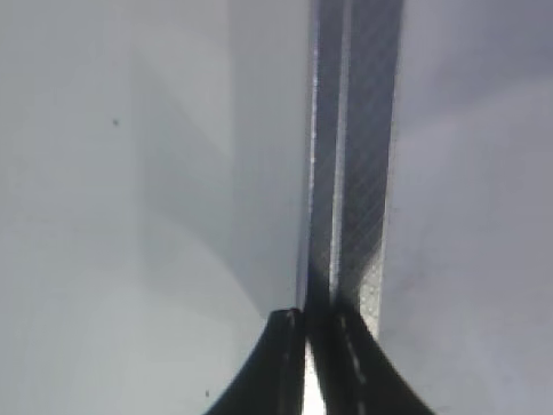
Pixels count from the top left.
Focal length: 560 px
Seen from the camera, the spot at pixel [401, 196] lies at a depth of 12 cm.
Seen from the camera, the spot at pixel [512, 208] lies at a depth of 12 cm.
Seen from the camera, the spot at pixel [493, 56] lies at a depth of 11 cm.
Seen from the camera, the spot at pixel [344, 5] lies at a depth of 11 cm.
